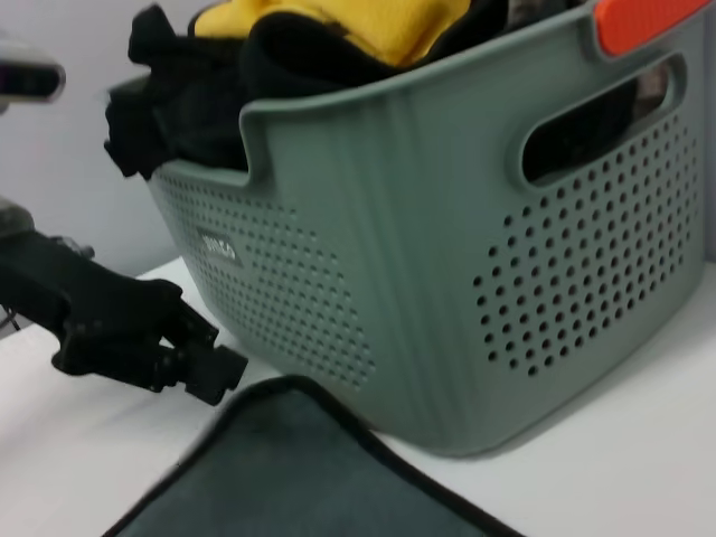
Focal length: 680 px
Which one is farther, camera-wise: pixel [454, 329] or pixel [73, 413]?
Pixel [73, 413].
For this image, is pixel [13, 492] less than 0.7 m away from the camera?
Yes.
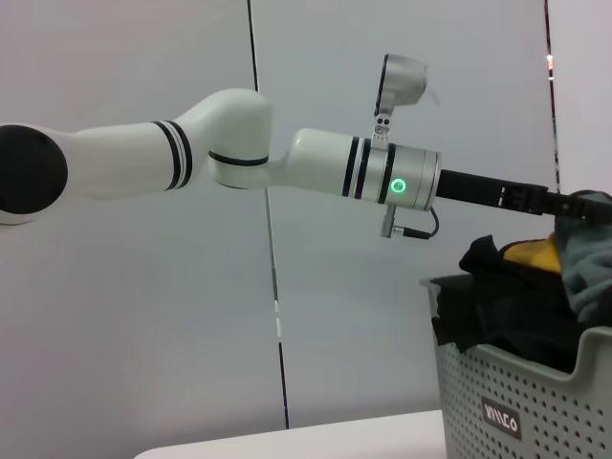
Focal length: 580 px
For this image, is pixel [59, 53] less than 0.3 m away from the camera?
No.
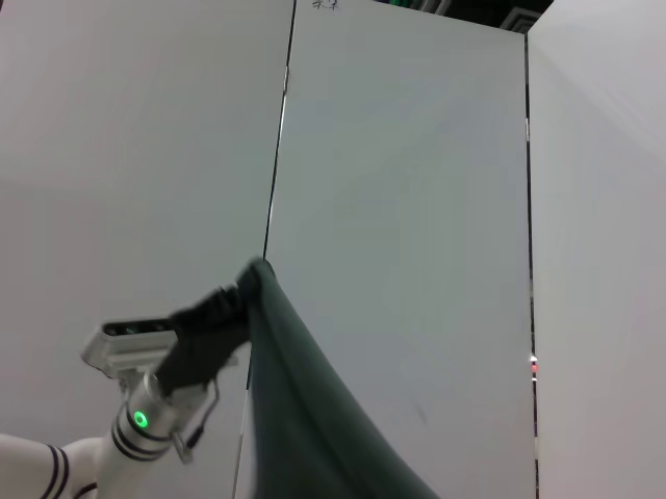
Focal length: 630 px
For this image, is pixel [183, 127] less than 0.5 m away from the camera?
No.
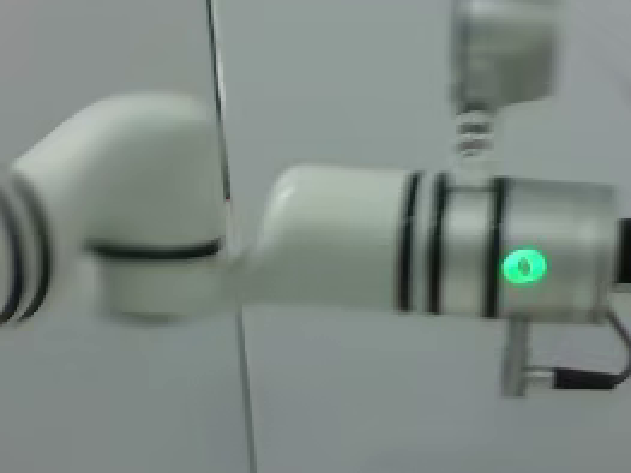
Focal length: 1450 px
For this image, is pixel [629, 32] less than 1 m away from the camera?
Yes.
